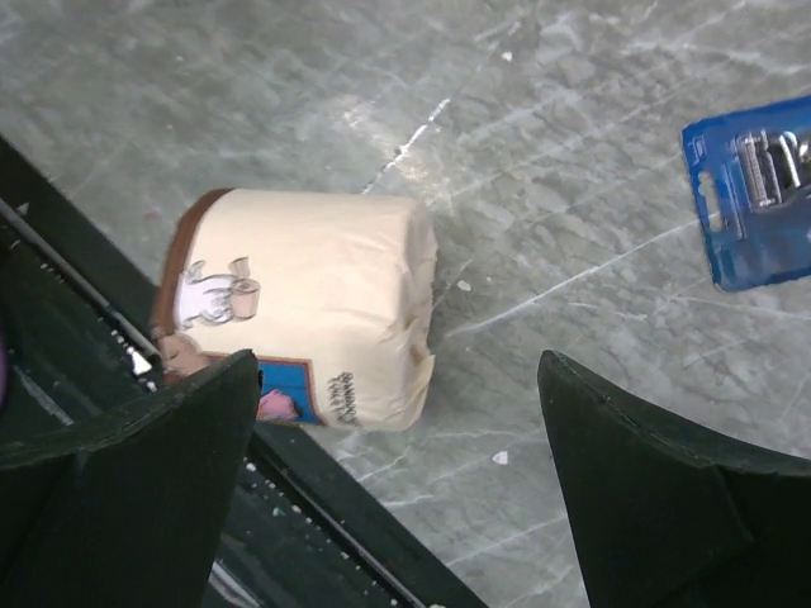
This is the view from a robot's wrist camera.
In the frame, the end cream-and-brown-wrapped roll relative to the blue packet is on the left.
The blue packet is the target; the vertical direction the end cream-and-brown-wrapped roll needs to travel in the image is up.
